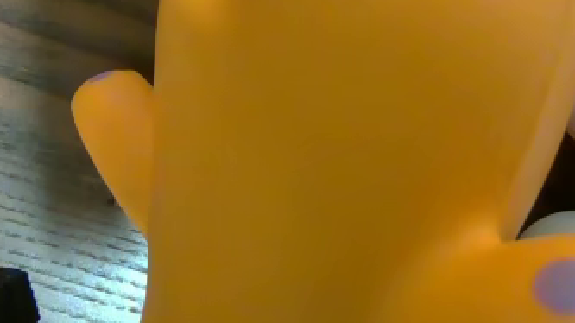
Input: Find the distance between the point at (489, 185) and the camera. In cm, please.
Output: 7.3 cm
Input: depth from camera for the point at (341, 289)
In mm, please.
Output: 79 mm
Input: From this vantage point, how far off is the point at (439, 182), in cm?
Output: 7.3 cm
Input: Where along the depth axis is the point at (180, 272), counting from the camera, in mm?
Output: 87 mm
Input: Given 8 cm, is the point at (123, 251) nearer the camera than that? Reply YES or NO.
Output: NO
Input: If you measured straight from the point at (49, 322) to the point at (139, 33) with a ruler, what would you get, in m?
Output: 0.072 m
